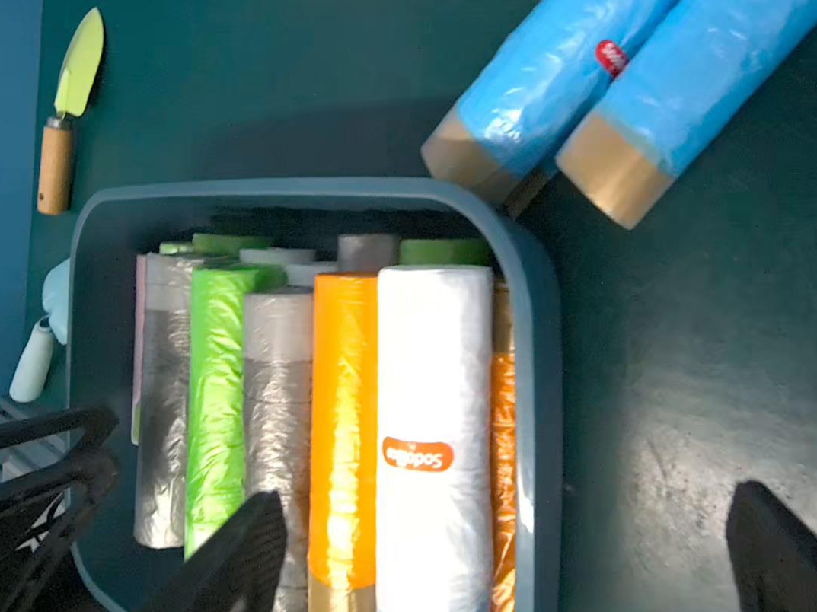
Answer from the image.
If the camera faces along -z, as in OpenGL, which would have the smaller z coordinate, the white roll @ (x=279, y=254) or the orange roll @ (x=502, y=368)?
the white roll
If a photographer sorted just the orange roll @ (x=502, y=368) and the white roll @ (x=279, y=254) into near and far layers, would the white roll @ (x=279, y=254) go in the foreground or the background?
the background
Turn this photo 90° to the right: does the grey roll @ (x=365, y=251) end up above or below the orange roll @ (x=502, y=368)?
above
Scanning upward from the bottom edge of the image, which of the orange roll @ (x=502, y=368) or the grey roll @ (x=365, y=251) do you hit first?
the orange roll
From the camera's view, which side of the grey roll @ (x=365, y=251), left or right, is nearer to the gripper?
right
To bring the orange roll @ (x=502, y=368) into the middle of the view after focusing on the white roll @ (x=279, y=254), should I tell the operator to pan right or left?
right
